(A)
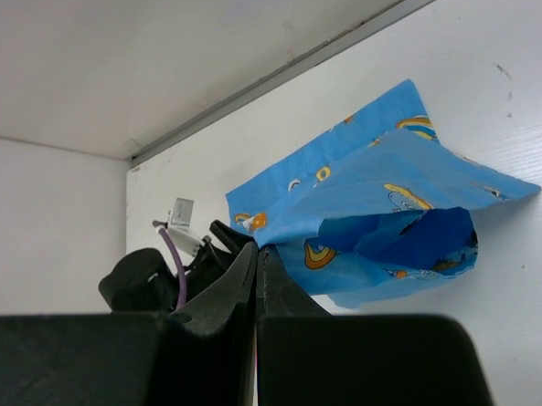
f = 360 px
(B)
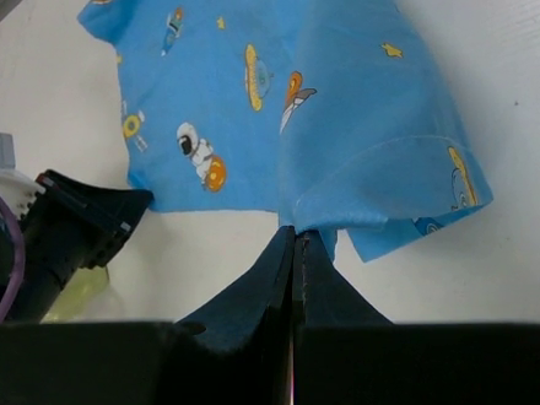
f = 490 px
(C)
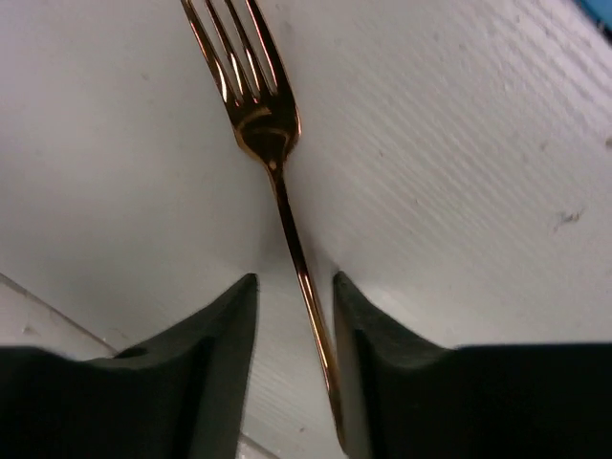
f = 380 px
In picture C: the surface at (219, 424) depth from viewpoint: 8.7cm
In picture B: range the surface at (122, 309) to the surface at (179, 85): 31.6cm
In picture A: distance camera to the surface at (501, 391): 34.0cm
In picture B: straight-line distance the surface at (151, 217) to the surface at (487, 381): 56.1cm
